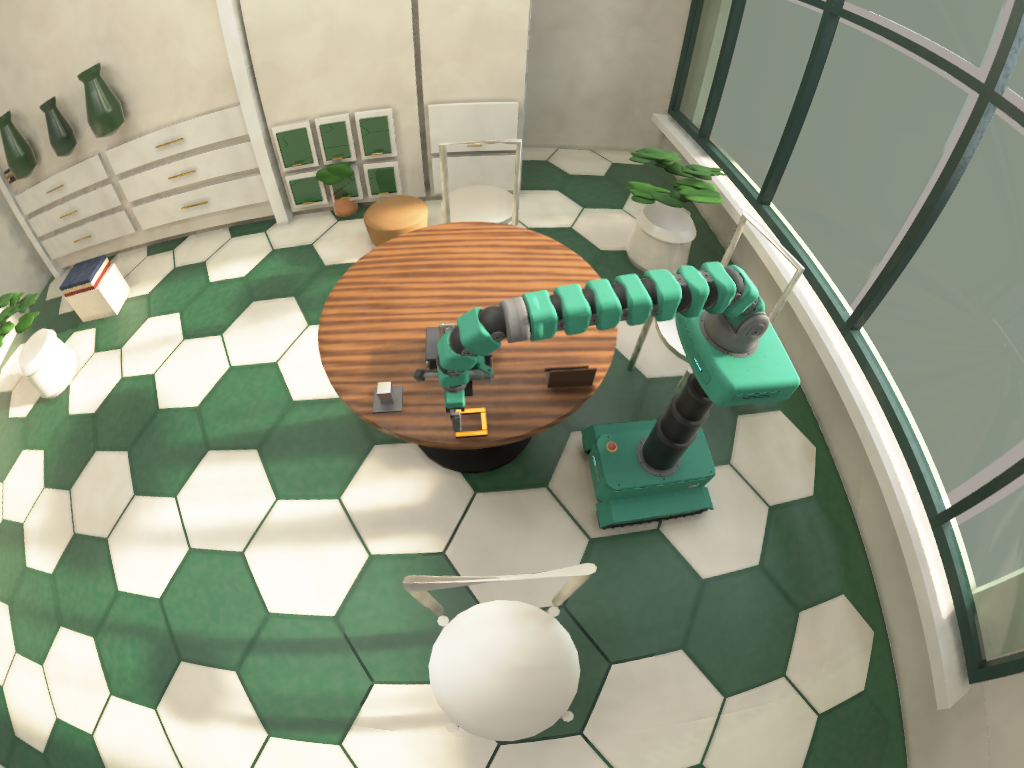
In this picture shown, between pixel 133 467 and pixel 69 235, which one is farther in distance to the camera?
pixel 69 235

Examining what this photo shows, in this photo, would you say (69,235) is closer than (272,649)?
No

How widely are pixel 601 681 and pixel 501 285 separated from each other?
1568 mm

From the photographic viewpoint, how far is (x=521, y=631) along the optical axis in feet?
3.869

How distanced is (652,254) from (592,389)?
1.686 metres

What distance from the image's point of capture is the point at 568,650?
45.33 inches

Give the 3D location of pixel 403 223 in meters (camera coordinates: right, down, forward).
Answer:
(-0.691, -1.022, 2.692)

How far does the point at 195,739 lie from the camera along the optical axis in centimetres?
114.2

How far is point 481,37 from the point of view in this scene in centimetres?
218.1

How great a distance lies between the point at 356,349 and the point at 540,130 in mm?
3259

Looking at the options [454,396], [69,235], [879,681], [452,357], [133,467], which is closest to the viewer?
[452,357]

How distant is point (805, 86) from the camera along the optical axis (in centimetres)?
163.8

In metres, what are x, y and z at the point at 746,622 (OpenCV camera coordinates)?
(1.016, 1.034, 1.582)

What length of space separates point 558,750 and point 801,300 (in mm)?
2325

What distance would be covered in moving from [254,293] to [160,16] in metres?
2.096

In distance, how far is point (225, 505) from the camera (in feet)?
5.885

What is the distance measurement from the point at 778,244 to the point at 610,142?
9.440 feet

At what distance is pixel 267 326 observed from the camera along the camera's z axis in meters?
2.439

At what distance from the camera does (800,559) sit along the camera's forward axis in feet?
5.695

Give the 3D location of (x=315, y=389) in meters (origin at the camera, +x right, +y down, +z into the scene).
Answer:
(-1.022, 0.029, 2.195)

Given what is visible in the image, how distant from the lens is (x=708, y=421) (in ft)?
7.128

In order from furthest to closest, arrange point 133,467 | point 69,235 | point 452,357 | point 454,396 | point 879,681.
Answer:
1. point 69,235
2. point 133,467
3. point 879,681
4. point 454,396
5. point 452,357

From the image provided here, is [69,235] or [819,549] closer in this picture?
[819,549]
